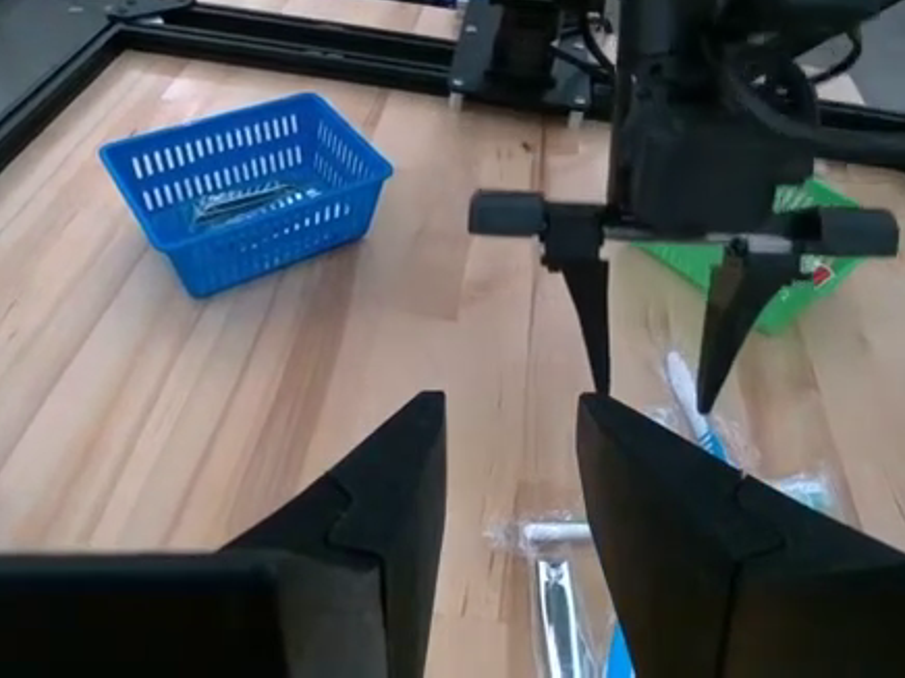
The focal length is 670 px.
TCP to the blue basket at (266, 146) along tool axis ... 39.7 centimetres.
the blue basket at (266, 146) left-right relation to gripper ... Left.
